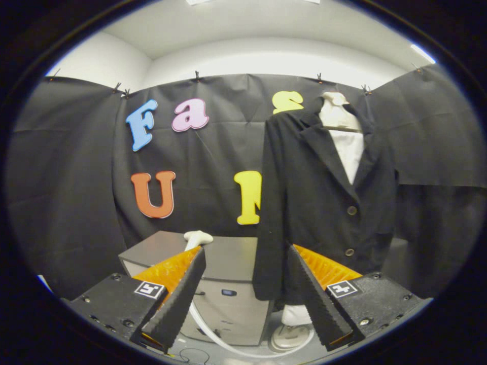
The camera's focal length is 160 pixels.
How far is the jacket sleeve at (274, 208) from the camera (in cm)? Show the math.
Real size ≈ 5.3 cm
Opposite edges: (260, 208), (284, 209)
Size in the image = √((284 - 260)² + (209 - 208)²) = 24 px
Depth = focal length · real size / size in the image = 160 · 5.3 / 24 = 35.3 cm
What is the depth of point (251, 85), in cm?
78.5
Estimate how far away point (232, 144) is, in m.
0.788
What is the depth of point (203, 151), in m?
0.801
